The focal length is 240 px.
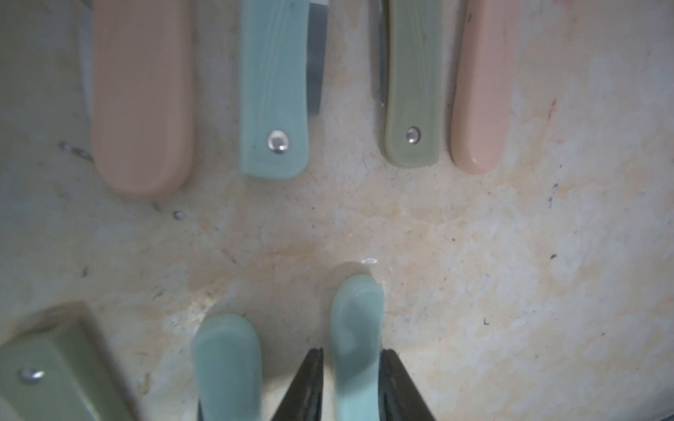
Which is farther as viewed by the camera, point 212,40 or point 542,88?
point 542,88

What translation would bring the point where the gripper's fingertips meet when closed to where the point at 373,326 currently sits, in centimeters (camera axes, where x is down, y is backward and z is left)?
(-1.4, 1.0, -1.1)

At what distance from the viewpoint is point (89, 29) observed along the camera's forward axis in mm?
60

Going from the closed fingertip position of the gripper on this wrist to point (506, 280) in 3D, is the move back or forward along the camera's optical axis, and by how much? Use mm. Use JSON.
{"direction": "forward", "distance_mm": 30}

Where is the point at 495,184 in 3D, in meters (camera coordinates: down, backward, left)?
(-0.015, -0.110, -0.071)

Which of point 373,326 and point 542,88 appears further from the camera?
point 542,88

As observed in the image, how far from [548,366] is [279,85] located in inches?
8.47

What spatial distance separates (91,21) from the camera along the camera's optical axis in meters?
0.056

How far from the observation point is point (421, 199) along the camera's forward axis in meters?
0.100

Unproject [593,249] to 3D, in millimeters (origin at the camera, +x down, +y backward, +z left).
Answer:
(17, -141, -150)

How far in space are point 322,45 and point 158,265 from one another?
83 millimetres

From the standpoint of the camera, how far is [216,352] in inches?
2.98

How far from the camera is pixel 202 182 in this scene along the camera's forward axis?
0.075 m

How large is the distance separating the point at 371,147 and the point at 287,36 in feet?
0.136

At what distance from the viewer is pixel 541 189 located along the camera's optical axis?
11.9cm

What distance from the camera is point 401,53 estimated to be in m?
0.076

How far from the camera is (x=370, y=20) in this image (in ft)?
0.259

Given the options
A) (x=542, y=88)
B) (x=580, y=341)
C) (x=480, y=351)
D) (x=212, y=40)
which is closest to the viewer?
(x=212, y=40)

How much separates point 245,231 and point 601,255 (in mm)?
205

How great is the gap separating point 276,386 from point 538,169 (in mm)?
153

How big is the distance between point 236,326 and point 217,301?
0.012 metres

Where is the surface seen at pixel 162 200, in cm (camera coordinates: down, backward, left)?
(-0.5, -7.3, 5.6)

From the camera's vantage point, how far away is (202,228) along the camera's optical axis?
7.8cm

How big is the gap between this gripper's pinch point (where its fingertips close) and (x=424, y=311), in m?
0.044

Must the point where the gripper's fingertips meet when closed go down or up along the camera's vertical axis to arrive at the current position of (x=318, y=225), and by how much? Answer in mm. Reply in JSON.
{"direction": "up", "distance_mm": 48}

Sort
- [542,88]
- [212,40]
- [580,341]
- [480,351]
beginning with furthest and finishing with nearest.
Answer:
[580,341] > [480,351] > [542,88] > [212,40]

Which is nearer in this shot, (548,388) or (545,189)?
(545,189)
